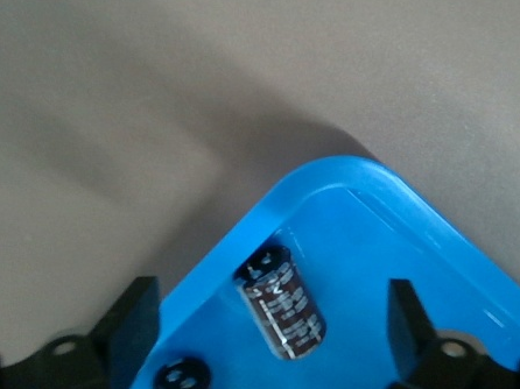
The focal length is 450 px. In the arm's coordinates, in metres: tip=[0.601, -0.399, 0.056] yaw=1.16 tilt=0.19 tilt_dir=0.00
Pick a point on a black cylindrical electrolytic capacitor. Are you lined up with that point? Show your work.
Black cylindrical electrolytic capacitor: pixel (272, 289)
Going straight down, the gripper lands at: (270, 247)
Error right in the image ≈ 0.001 m
Error up in the image ≈ -0.014 m
Image right, in the arm's axes = (cos(yaw), sin(yaw)) = (cos(1.16), sin(1.16)) = (0.399, 0.917)
Image up, in the arm's axes = (-sin(yaw), cos(yaw)) = (-0.917, 0.399)
Move = error right · image right + error up · image up = 0.001 · (0.399, 0.917) + (-0.014) · (-0.917, 0.399) = (0.013, -0.005) m
Goal = tip + move = (0.601, -0.399) + (0.013, -0.005) = (0.614, -0.404) m
Distance to move = √(0.013² + (-0.005)²) = 0.014 m
Lined up (within 0.02 m)? 0.014 < 0.02, so yes
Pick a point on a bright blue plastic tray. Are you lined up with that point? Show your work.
Bright blue plastic tray: pixel (358, 231)
Going straight down, the gripper lands at: (270, 247)
Error right in the image ≈ 0.044 m
Error up in the image ≈ -0.001 m
Image right, in the arm's axes = (cos(yaw), sin(yaw)) = (cos(1.16), sin(1.16)) = (0.399, 0.917)
Image up, in the arm's axes = (-sin(yaw), cos(yaw)) = (-0.917, 0.399)
Move = error right · image right + error up · image up = 0.044 · (0.399, 0.917) + (-0.001) · (-0.917, 0.399) = (0.018, 0.040) m
Goal = tip + move = (0.601, -0.399) + (0.018, 0.040) = (0.619, -0.359) m
Distance to move = √(0.018² + 0.040²) = 0.044 m
Lined up (within 0.02 m)? 0.044 ≥ 0.02, so no
